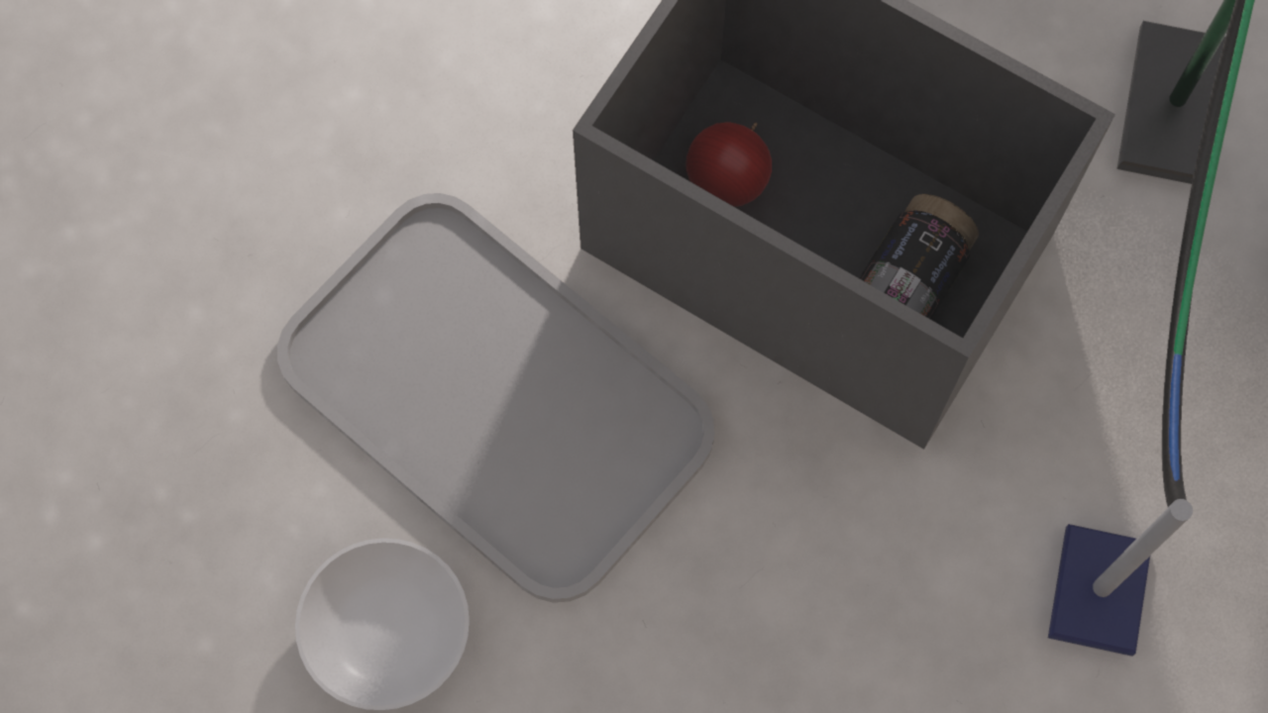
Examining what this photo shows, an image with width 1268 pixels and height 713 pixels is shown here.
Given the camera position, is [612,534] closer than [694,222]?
No

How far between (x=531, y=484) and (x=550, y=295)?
14.7 cm

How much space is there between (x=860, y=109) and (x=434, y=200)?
1.080ft

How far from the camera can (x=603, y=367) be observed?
1.582 m

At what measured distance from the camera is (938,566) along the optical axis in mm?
1538

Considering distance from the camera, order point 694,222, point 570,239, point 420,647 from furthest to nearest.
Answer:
point 570,239 → point 420,647 → point 694,222

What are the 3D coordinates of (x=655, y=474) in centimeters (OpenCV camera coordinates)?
(1.6, 8.7, 155.6)

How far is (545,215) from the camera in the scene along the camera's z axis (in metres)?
1.623

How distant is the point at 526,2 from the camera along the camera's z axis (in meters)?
1.679

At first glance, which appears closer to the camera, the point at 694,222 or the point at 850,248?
the point at 694,222

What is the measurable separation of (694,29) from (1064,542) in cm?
45.6

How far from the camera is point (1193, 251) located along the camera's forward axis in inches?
56.23

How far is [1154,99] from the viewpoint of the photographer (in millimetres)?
1636

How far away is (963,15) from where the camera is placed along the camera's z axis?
1675mm

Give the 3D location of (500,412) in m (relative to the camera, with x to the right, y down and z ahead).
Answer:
(-0.099, 0.041, 1.571)

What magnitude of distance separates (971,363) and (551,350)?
12.40 inches

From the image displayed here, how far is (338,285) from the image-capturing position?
1595 mm

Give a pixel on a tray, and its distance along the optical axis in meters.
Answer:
[496,396], 1.575 meters
